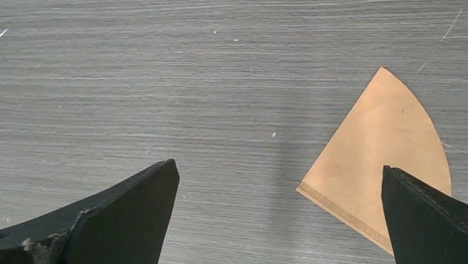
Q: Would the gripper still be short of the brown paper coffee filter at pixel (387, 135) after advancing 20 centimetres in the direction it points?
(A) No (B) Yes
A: (A)
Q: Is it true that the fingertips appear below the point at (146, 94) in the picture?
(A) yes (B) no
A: (A)
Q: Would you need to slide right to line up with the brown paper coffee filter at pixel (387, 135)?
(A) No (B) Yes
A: (B)
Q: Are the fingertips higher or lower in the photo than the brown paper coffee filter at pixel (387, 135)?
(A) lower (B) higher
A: (A)
